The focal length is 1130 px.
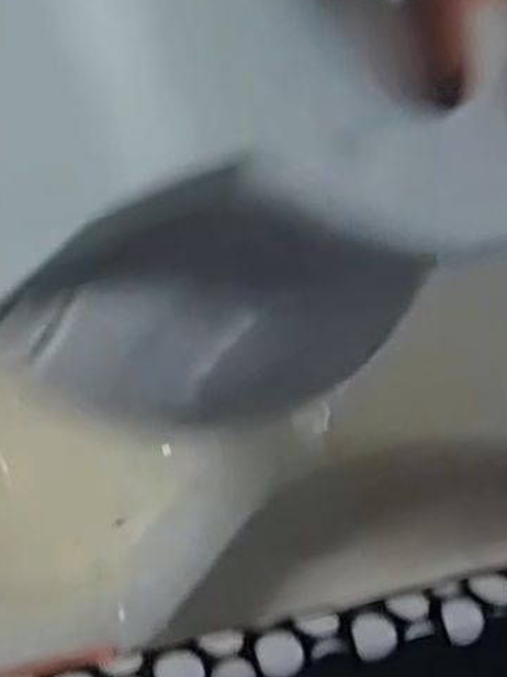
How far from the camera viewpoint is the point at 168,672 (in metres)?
0.22

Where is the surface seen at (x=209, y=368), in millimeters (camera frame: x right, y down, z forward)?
(-9, 6, 214)

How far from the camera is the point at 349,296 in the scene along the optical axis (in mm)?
219

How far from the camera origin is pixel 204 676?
0.22m

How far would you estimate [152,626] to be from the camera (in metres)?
0.28

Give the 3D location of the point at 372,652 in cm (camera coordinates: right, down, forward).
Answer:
(2.5, 6.6, 23.5)

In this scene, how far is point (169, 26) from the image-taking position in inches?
7.21

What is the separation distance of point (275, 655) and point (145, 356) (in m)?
0.07

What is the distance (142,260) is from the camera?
0.623 feet

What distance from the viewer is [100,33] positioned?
0.18 metres

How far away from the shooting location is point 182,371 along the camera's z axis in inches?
8.45

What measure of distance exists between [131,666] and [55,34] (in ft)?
0.39

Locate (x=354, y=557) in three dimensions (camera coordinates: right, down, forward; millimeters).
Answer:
(30, 65, 331)

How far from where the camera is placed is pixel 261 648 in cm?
22.9
